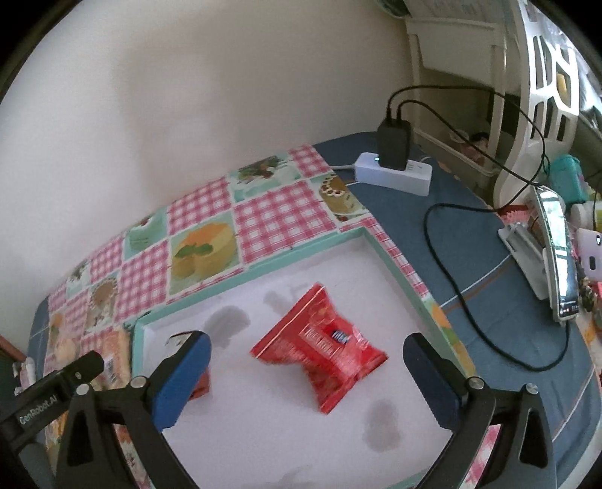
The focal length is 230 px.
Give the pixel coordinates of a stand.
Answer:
[525,258]

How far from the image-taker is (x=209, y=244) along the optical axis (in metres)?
0.312

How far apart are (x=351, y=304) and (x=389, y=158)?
206mm

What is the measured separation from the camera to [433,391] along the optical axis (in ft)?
0.229

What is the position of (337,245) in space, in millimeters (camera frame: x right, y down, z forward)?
(34, -21, 242)

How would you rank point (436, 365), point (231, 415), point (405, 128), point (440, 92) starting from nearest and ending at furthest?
point (436, 365)
point (231, 415)
point (405, 128)
point (440, 92)

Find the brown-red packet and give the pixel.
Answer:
(199, 388)

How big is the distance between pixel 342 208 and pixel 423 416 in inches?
10.15

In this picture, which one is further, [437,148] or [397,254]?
[437,148]

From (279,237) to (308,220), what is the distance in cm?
4.4

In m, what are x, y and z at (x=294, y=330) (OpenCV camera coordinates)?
(-0.007, 0.047, 0.161)

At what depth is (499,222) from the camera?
234 millimetres

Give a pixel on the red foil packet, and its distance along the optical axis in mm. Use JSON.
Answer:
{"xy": [320, 350], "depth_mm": 151}

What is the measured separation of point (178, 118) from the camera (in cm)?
30.6

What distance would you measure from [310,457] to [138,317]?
0.926 feet

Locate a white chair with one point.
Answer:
(542, 94)

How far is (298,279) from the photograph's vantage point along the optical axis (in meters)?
0.245

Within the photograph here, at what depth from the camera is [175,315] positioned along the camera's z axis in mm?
237

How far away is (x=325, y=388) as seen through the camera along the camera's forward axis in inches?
6.27

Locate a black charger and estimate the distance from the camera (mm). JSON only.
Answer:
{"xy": [394, 144], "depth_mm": 257}

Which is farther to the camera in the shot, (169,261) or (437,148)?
(437,148)

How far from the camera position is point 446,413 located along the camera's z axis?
2.28 inches
